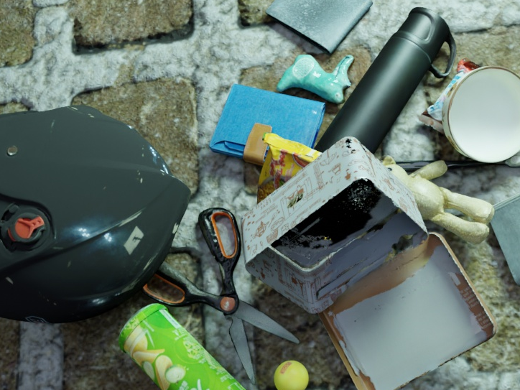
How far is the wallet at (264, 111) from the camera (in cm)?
86.6
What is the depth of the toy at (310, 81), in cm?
88.0
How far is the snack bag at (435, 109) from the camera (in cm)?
84.2
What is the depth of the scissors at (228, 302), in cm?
82.2
